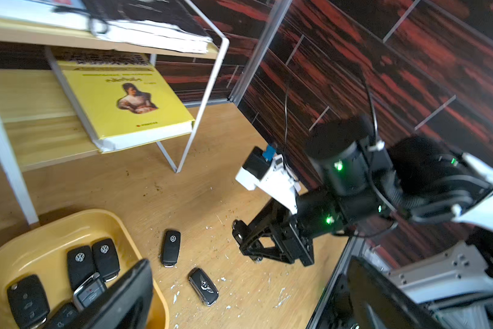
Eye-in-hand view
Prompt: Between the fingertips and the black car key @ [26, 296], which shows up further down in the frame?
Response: the black car key @ [26, 296]

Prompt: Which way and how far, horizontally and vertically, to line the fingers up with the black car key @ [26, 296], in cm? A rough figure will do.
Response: left: 32 cm; down: 22 cm

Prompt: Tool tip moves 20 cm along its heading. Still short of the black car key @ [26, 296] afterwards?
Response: nope

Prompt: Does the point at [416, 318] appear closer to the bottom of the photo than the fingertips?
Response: yep

